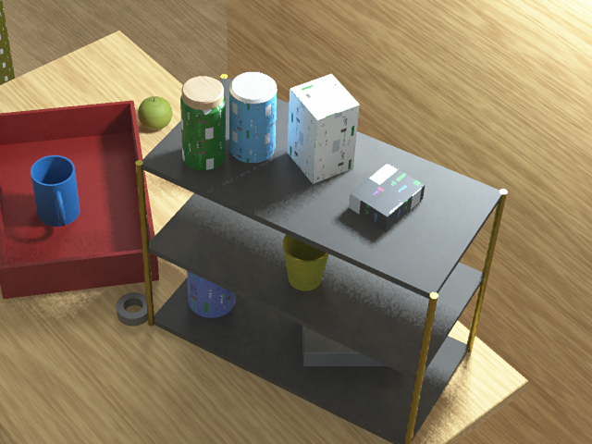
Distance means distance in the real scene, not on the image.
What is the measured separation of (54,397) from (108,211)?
403mm

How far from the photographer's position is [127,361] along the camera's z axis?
6.653 ft

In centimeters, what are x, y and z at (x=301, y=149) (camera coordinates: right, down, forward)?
(0.7, -10.3, 179.3)

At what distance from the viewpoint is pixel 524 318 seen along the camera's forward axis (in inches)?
97.23

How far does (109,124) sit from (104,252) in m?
0.302

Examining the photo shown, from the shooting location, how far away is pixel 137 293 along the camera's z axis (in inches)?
82.69

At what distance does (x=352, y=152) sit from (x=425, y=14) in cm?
56.9

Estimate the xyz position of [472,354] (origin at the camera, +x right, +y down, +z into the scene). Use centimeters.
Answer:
(28.6, 21.6, 206.2)

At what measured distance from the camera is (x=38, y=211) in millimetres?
2213

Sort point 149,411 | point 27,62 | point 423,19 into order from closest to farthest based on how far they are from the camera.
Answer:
point 149,411 → point 423,19 → point 27,62

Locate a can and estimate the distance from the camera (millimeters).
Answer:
(252, 117), 1755 millimeters

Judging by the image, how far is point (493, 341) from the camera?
2.591 m

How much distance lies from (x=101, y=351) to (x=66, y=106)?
0.522 m

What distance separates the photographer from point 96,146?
2362mm

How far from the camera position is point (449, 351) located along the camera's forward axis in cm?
205.1

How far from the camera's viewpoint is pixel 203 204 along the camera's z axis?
6.596ft

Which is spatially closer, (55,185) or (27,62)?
(55,185)

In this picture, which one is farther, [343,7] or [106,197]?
[343,7]

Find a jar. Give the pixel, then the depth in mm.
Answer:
[203,123], 1737 mm
